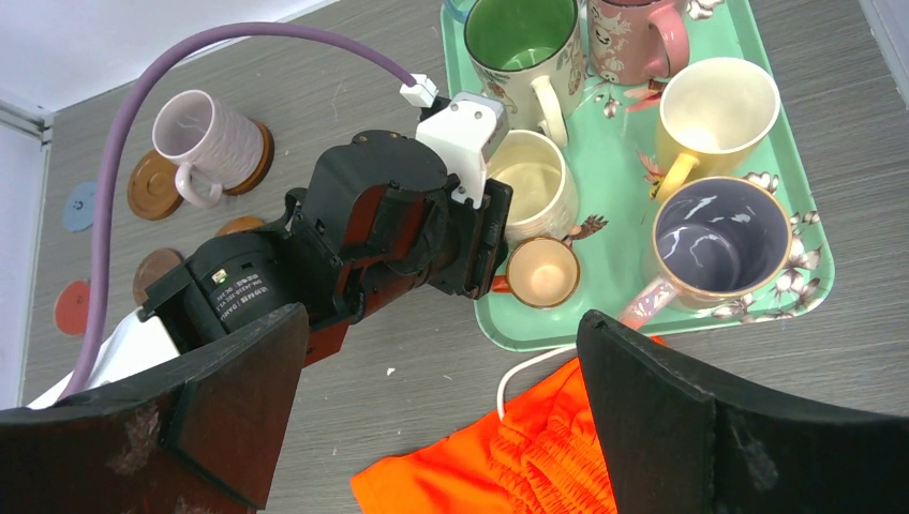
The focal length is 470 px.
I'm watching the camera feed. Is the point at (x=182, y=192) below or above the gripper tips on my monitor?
Above.
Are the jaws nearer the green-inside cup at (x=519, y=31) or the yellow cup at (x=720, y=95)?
The yellow cup.
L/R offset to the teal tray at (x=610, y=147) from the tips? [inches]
Right by 6.6 inches.
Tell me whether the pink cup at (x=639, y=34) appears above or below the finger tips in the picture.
Above.
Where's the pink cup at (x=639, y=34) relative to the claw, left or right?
Right.
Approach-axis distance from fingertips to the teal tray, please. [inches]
12.2 inches.
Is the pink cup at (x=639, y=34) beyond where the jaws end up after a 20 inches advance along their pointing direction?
No.
